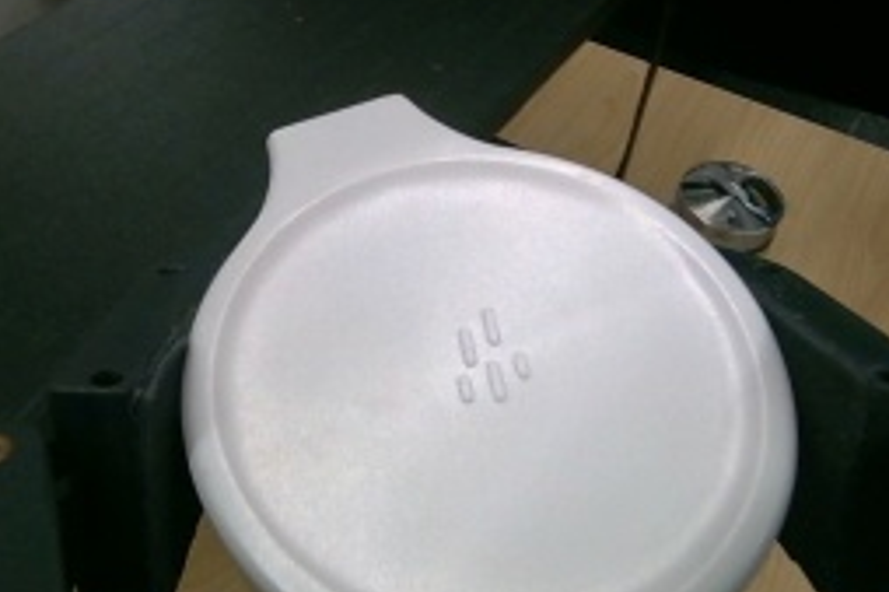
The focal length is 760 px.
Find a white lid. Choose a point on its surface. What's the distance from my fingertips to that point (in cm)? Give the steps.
Where the fingertips would meet: at (443, 304), depth ~ 11.4 cm
White lid: at (488, 418), depth ~ 8.3 cm
Ahead = object depth - fingertip depth = 8.3 - 11.4 = -3.1 cm
Right of the fingertips ~ 0.2 cm
Down from the fingertips ~ 1.1 cm
Straight-line distance = sqrt(ahead**2 + right**2 + down**2) = sqrt((-3.1)**2 + 0.2**2 + 1.1**2) = 3.3 cm
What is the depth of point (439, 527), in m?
0.077
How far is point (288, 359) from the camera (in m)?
0.087
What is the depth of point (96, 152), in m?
0.257
